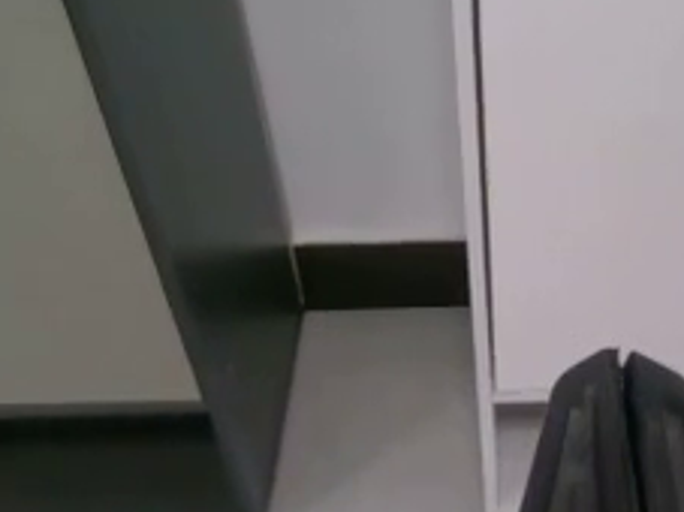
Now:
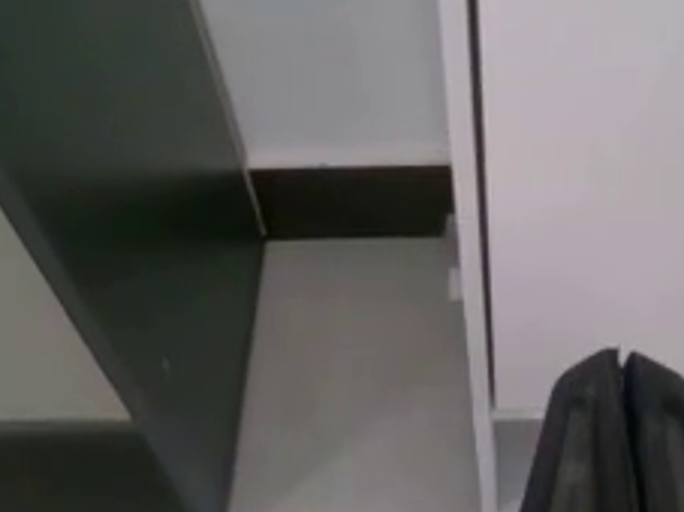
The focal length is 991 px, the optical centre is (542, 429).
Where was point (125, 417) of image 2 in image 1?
[197, 397]
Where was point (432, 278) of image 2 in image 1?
[444, 338]
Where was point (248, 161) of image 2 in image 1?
[293, 238]
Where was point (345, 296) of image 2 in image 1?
[370, 352]
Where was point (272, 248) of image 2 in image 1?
[309, 317]
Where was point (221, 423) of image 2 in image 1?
[267, 437]
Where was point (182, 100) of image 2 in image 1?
[250, 176]
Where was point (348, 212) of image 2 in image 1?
[374, 286]
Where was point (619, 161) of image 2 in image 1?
[583, 162]
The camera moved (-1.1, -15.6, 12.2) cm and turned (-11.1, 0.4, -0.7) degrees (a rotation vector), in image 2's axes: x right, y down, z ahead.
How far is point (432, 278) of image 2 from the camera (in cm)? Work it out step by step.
Match in image 1: (444, 338)
Lens distortion: small
With the camera's turn undone = (444, 338) rotated by (11.1, -0.4, 0.7) degrees = (436, 137)
Shift in y = 137 − 278 = -141 px
Pixels from centre = 137 − 429 = -292 px
Depth = (focal length × move down − pixels from centre × move ahead) ÷ shift = (991 × (-15.6) − (-292) × 12.2) ÷ (-141) = (-15459.6 − (-3562.4)) ÷ (-141) = -11897.2 ÷ (-141) = 84.4 cm
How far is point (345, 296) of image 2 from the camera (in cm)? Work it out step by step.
Match in image 1: (370, 352)
Lens distortion: small
With the camera's turn undone = (370, 352) rotated by (11.1, -0.4, 0.7) degrees = (359, 151)
Shift in y = 151 − 296 = -145 px
Pixels from centre = 151 − 429 = -278 px
Depth = (focal length × move down − pixels from centre × move ahead) ÷ shift = (991 × (-15.6) − (-278) × 12.2) ÷ (-145) = (-15459.6 − (-3391.6)) ÷ (-145) = -12068 ÷ (-145) = 83.2 cm
